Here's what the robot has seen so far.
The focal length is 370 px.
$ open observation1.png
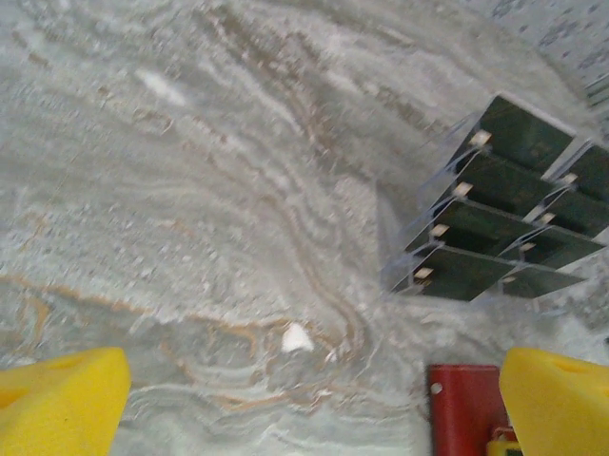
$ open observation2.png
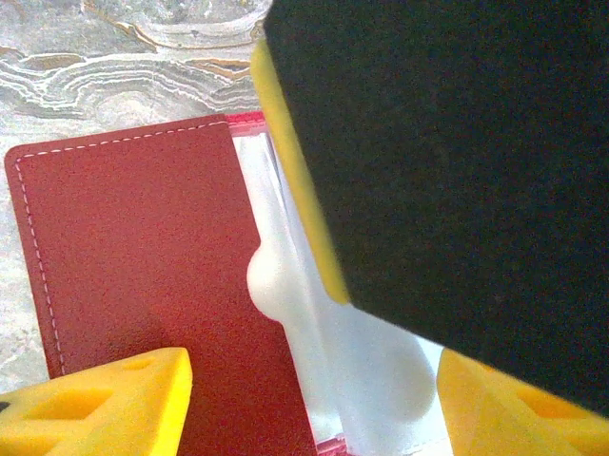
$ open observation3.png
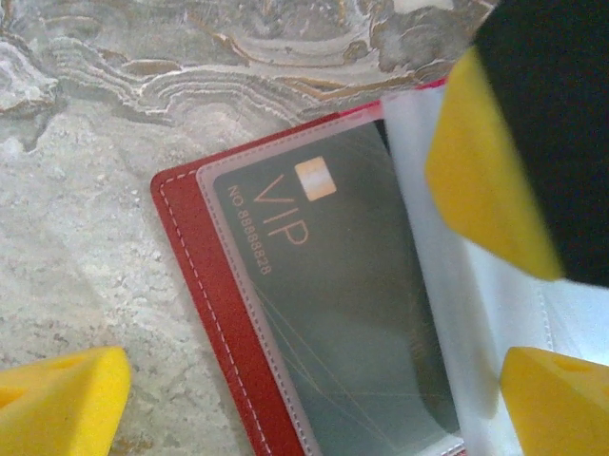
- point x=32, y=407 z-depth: 6.4 cm
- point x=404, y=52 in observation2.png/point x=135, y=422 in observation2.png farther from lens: Point x=135, y=422 in observation2.png
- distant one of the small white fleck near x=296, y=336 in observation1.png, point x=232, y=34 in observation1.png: Point x=232, y=34 in observation1.png
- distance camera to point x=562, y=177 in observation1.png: 26.9 cm
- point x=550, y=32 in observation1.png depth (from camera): 54.3 cm
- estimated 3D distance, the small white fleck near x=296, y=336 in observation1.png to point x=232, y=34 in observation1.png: 22.3 cm
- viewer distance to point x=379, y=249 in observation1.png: 28.7 cm
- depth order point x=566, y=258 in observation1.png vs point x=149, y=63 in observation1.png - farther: Point x=566, y=258 in observation1.png
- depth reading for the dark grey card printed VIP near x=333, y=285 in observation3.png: 10.2 cm
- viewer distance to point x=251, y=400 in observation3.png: 9.8 cm
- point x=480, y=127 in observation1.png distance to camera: 23.0 cm
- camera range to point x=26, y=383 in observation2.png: 9.4 cm
